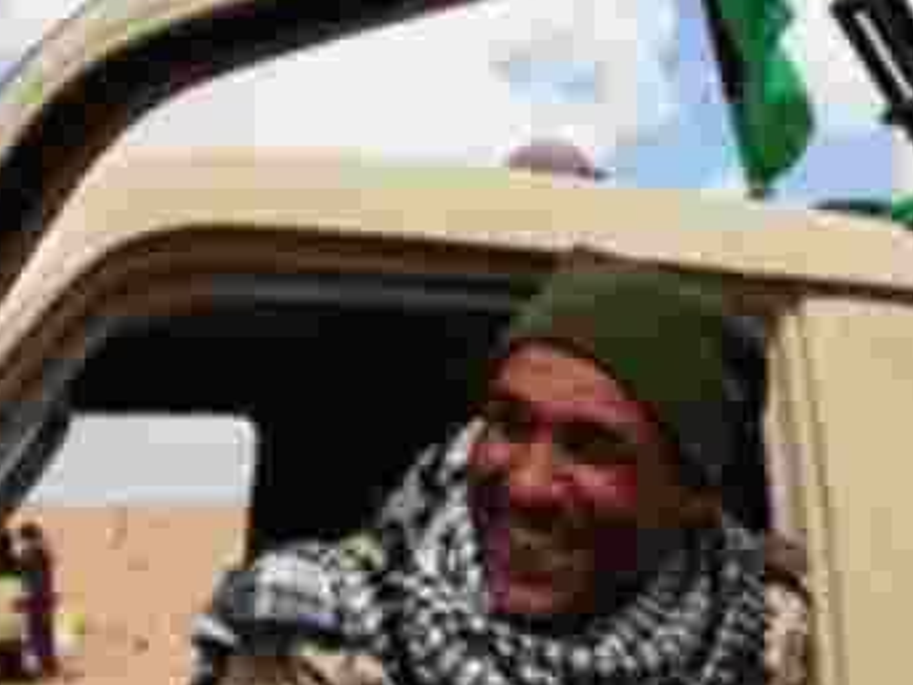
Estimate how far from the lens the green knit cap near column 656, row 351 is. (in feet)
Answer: 7.5 feet or so.
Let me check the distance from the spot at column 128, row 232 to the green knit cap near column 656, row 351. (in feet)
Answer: They're about 1.5 feet apart.
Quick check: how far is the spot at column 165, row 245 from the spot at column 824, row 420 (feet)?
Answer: Somewhere around 2.4 feet.
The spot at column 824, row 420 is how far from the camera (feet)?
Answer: It's about 8.7 feet away.
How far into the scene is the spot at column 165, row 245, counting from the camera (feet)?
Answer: The depth is 7.4 feet.
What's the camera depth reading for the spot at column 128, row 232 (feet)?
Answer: 7.3 feet or so.
